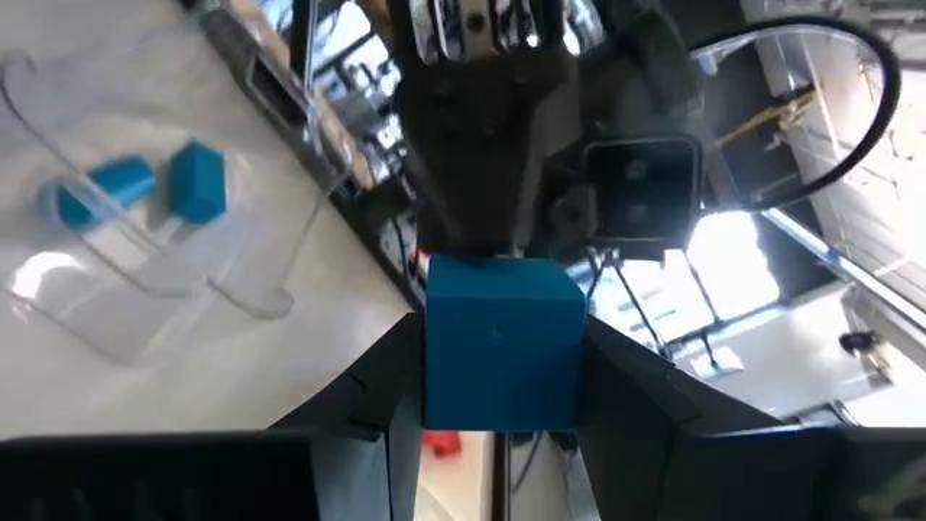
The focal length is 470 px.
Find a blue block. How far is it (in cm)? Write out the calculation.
Pixel: (504, 343)
Opposite edges: (426, 342), (582, 348)
Size in the image = √((582 − 426)² + (348 − 342)²) = 156 px
Real size ≈ 3.0 cm
Depth = focal length × real size / size in the image = 470 × 3.0 / 156 = 9.0 cm
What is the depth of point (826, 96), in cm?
349.4
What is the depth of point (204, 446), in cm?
3.5
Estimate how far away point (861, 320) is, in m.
3.909
